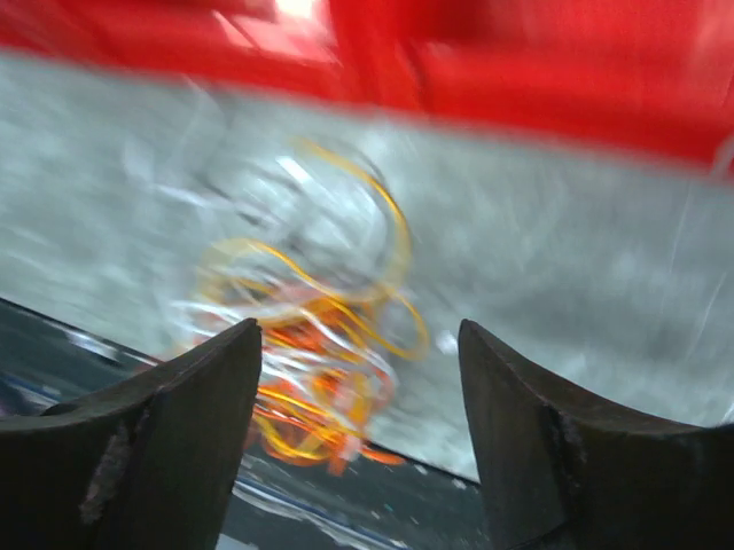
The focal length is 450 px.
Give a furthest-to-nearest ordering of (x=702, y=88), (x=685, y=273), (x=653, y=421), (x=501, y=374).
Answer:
(x=685, y=273)
(x=702, y=88)
(x=501, y=374)
(x=653, y=421)

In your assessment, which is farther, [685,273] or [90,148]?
[90,148]

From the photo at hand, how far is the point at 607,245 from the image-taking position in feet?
0.582

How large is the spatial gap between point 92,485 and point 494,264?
0.163m

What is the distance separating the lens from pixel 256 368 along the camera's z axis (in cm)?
13.8

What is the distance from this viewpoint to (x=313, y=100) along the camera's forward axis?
0.192 meters

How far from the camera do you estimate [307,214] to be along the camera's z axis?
21.1cm

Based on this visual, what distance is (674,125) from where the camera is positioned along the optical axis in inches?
6.13

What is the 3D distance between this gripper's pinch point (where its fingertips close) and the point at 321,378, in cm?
10.1

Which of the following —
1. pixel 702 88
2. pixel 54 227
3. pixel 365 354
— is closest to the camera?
pixel 702 88

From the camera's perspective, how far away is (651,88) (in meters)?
0.154

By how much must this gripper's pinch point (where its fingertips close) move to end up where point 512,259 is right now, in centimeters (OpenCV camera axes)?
(6.3, -2.4, 4.1)

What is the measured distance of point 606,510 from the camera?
0.188 feet

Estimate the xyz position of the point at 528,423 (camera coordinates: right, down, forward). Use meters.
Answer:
(0.027, 0.027, 0.079)

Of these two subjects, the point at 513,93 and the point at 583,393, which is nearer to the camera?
the point at 583,393

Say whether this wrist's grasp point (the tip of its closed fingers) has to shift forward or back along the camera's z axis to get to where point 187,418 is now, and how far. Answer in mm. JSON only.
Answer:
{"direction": "back", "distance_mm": 60}

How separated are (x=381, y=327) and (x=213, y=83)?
137 millimetres

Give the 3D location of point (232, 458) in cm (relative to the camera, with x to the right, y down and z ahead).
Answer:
(-3.7, 4.8, 11.6)

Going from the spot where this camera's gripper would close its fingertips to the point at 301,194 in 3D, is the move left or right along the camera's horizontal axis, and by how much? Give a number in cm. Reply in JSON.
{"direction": "left", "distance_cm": 2.9}

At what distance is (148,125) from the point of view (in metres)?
0.221

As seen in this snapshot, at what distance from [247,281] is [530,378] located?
6.81 inches

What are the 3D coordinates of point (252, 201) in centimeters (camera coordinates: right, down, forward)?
(-5.9, -3.5, 21.8)

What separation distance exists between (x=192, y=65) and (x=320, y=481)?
0.232 meters

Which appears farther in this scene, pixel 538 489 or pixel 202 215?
pixel 202 215

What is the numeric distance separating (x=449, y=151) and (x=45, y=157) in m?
0.223

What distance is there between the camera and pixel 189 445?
91mm

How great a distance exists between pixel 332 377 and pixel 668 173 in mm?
176
